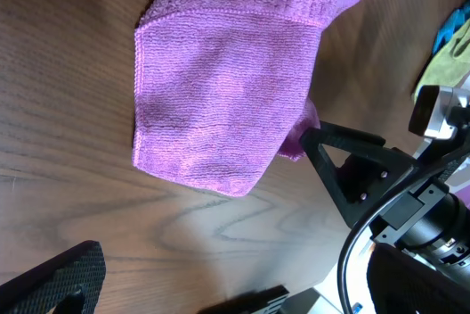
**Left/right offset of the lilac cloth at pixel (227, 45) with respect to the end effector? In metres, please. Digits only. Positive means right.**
-0.003

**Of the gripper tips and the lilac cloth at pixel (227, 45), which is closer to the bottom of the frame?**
the gripper tips

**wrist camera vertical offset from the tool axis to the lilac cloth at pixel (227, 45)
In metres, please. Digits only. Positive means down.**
-0.052

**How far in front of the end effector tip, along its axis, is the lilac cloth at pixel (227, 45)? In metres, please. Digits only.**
0.142

